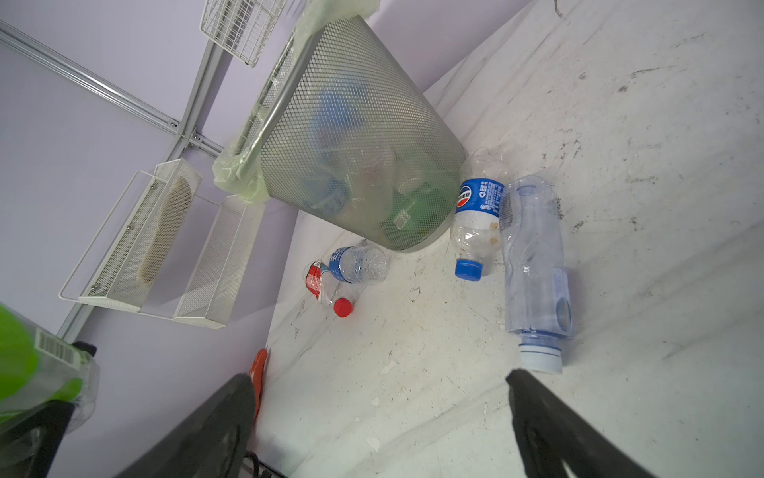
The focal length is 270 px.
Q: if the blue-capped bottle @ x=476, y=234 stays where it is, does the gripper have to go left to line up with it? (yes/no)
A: no
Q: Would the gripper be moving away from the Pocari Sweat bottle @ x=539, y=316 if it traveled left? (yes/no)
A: yes
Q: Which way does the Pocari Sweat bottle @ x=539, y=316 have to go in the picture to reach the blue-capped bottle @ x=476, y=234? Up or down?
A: up
